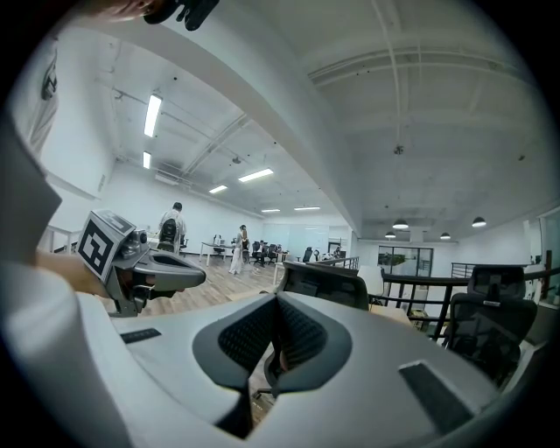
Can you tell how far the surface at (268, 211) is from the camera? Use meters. Approx. 5.76 meters.
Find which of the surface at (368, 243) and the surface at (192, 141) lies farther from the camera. The surface at (368, 243).
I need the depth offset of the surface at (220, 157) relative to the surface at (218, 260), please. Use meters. Approx. -1.57 meters.
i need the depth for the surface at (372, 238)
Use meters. Approx. 4.46 meters.
